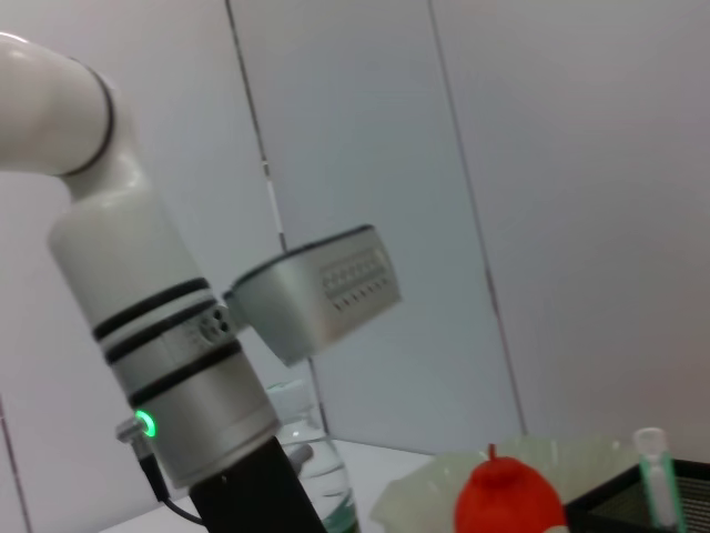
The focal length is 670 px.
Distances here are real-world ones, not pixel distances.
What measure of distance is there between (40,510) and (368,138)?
598mm

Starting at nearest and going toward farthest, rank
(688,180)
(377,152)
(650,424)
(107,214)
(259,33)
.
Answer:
(107,214), (688,180), (650,424), (377,152), (259,33)

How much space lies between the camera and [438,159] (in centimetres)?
70.4

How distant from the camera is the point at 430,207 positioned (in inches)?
28.71

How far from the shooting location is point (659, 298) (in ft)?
1.746

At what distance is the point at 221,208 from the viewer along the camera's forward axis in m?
0.965

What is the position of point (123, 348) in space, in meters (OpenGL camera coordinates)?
(-0.112, -0.038, -0.318)

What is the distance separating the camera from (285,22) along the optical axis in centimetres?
88.7

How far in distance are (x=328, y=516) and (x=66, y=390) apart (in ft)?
1.785

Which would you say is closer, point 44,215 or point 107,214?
point 107,214

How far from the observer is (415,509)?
55.5 centimetres

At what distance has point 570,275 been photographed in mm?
597

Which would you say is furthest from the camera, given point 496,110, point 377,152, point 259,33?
point 259,33

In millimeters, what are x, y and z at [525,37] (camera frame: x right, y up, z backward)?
(140, 199, -584)

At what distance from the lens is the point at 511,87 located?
607 millimetres

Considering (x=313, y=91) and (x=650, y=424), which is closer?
(x=650, y=424)

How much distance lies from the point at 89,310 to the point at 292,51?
642 mm

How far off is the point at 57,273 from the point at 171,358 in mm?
617

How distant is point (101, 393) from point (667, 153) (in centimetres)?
71.4

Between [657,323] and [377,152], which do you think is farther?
[377,152]

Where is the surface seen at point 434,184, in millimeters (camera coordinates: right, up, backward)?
(77, 89, -717)

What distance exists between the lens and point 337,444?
0.972 m
